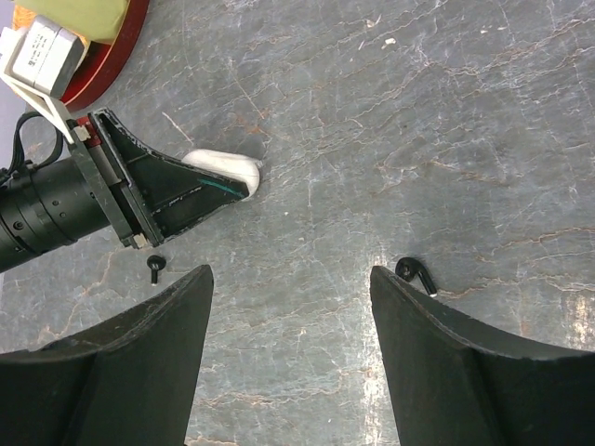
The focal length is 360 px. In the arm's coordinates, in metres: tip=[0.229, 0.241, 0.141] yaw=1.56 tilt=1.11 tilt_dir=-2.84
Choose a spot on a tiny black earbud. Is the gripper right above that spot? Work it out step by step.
Tiny black earbud: at (410, 267)
Where the gripper would land: (388, 276)
Error right in the image ≈ 0.018 m
Error up in the image ≈ 0.005 m
Image right, in the arm's axes = (cos(yaw), sin(yaw)) = (cos(1.56), sin(1.56)) = (0.011, 1.000)
Image up, in the arm's axes = (-sin(yaw), cos(yaw)) = (-1.000, 0.011)
Move = error right × image right + error up × image up = 0.018 × (0.011, 1.000) + 0.005 × (-1.000, 0.011) = (-0.005, 0.018) m
Target = tip + move = (0.229, 0.241) + (-0.005, 0.018) = (0.224, 0.259) m
Distance to move = √((-0.005)² + 0.018²) = 0.019 m
Lined up (within 0.02 m)? 0.019 < 0.02, so yes
